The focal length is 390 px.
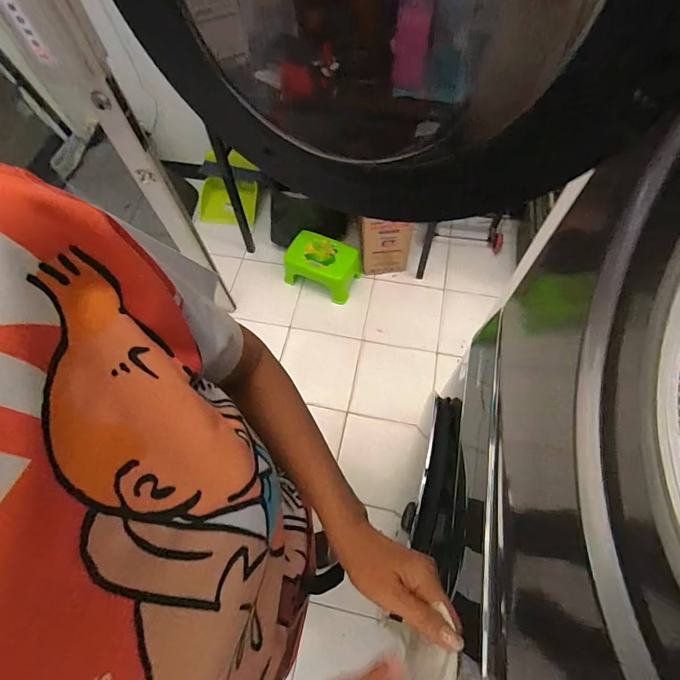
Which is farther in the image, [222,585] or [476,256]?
[476,256]

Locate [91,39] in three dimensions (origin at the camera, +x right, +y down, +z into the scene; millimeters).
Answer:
(-487, -590, 768)

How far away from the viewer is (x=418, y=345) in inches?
61.09

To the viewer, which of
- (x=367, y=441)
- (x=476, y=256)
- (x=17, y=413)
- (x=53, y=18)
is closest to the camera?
(x=17, y=413)

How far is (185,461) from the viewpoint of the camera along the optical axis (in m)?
0.23

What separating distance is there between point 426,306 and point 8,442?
1.56m

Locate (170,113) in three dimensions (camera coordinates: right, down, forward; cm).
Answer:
(-73.6, -98.1, 169.3)

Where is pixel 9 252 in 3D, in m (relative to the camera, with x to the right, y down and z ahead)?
(-0.151, -0.040, 0.179)

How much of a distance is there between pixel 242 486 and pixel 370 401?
4.140ft

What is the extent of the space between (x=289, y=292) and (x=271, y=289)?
92mm

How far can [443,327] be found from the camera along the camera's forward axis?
1570 mm

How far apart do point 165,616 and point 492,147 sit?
1.420 feet

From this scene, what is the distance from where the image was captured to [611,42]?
0.26 meters

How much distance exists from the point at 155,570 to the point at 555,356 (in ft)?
5.12

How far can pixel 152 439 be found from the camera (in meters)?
0.22

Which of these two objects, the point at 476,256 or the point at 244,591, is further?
the point at 476,256

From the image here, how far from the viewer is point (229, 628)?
24.5 cm

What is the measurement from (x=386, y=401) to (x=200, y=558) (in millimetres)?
1286

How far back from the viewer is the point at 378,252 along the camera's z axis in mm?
1584

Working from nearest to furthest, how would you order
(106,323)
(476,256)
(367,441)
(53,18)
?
(106,323)
(53,18)
(367,441)
(476,256)

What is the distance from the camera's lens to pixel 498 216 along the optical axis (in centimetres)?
170.4

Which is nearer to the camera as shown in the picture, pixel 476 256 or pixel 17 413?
pixel 17 413

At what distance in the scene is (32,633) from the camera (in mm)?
164
